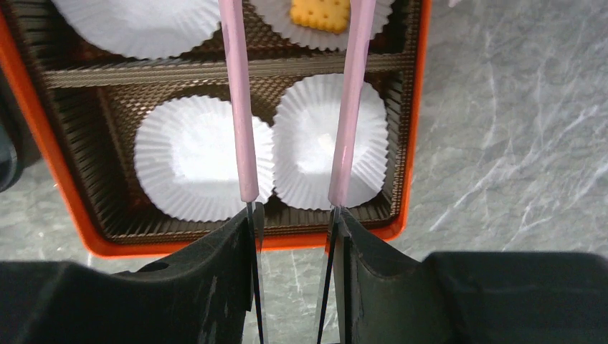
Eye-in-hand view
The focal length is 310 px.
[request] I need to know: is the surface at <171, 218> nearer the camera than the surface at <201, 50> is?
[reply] No
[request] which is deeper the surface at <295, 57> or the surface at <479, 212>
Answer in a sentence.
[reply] The surface at <479, 212> is the farther one.
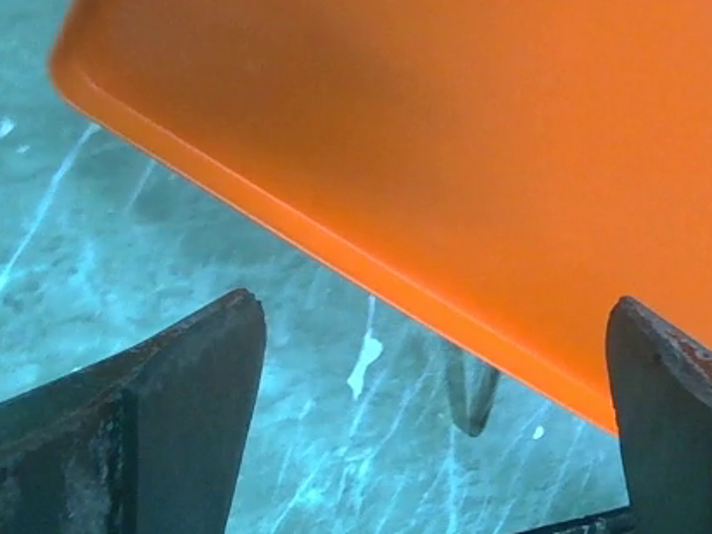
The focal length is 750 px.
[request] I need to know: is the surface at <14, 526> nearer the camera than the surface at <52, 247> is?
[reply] Yes
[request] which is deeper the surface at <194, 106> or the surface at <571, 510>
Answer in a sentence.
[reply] The surface at <571, 510> is the farther one.
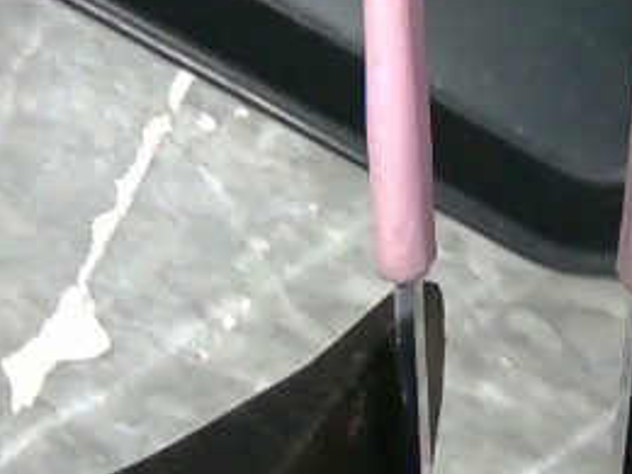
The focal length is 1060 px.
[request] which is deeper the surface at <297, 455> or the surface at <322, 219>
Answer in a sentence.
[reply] The surface at <322, 219> is the farther one.
